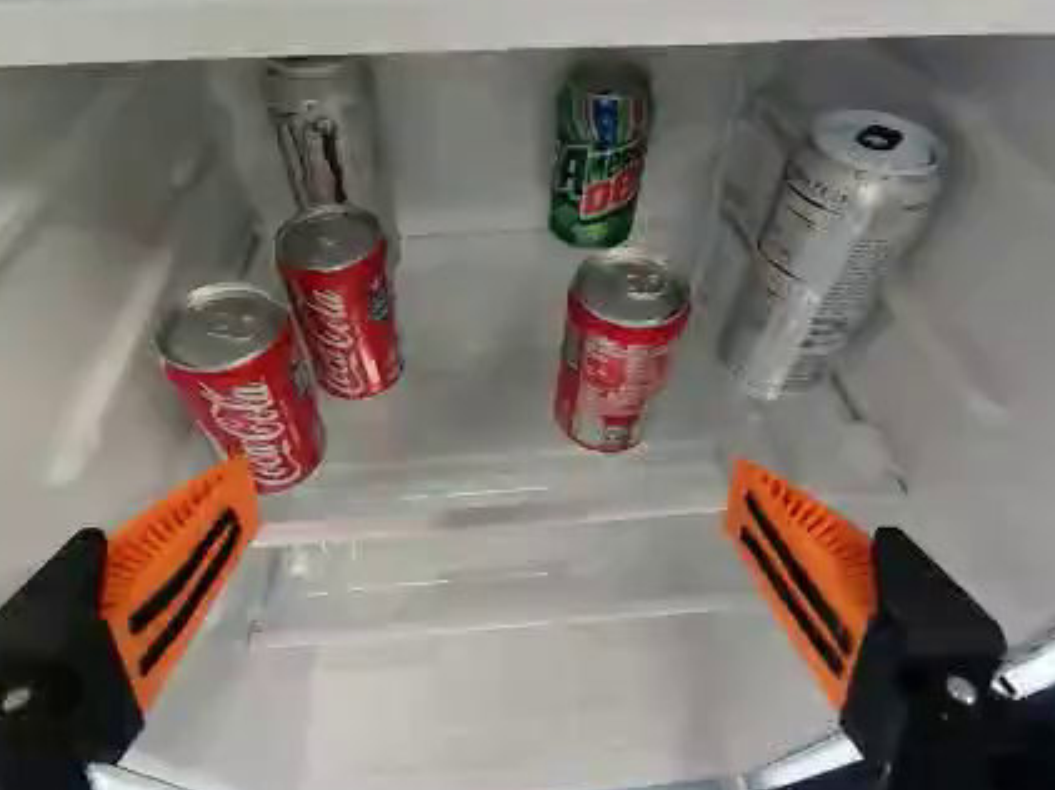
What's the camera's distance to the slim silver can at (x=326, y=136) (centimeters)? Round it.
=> 34 centimeters
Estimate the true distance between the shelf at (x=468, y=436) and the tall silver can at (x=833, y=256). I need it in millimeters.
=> 362 millimeters
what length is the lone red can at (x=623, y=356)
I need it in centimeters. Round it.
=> 11 centimeters
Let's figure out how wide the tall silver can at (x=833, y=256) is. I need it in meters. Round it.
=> 0.06 meters
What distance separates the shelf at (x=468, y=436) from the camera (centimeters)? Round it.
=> 56 centimeters
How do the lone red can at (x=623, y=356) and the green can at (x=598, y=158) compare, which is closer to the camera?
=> the lone red can
